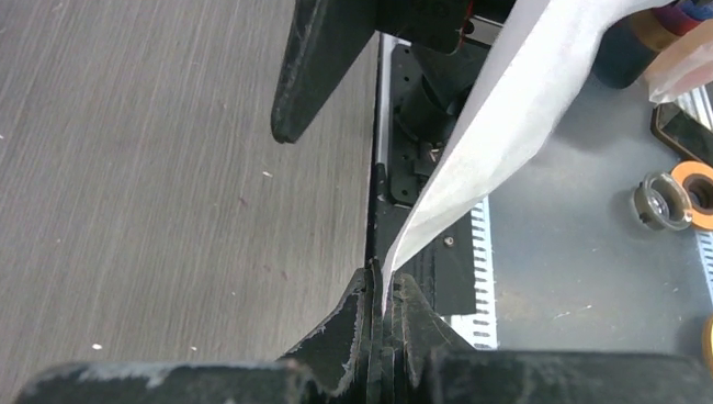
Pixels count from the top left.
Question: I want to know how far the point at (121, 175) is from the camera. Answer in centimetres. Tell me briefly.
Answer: From the lens, the point at (121, 175) is about 39 centimetres away.

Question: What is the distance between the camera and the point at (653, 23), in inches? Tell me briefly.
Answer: In camera coordinates, the point at (653, 23) has a depth of 23 inches.

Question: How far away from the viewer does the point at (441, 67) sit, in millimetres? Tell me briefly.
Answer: The point at (441, 67) lies at roughly 396 millimetres from the camera.

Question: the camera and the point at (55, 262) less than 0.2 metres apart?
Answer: No.

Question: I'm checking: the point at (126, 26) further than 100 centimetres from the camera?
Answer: No.

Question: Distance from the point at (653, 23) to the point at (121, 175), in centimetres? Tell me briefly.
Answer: Between the point at (121, 175) and the point at (653, 23), the distance is 64 centimetres.

